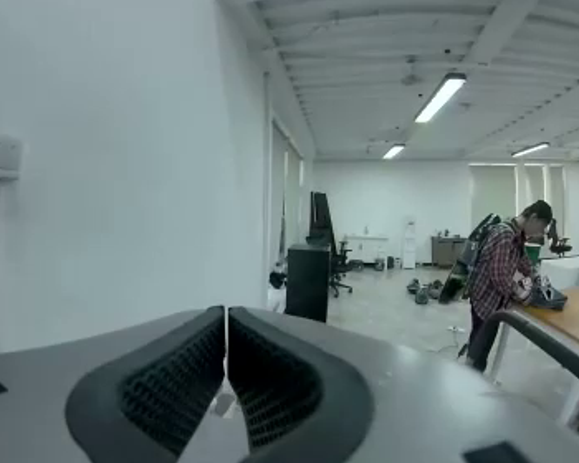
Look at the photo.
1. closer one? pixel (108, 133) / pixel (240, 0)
pixel (108, 133)
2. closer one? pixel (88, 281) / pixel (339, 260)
pixel (88, 281)
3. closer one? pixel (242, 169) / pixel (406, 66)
pixel (242, 169)
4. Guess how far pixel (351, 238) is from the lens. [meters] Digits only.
5.80
